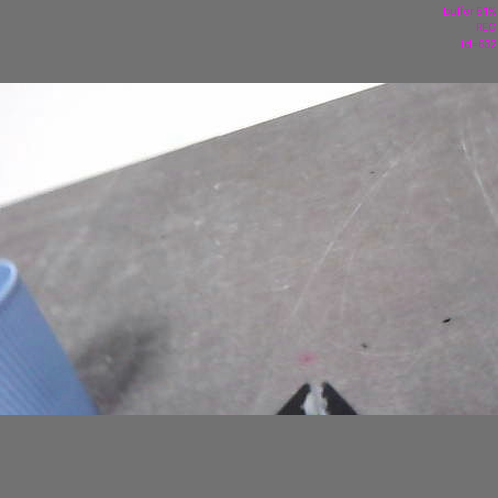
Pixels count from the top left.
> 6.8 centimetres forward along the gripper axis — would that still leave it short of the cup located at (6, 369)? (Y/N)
Y
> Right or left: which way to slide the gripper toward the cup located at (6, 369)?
left
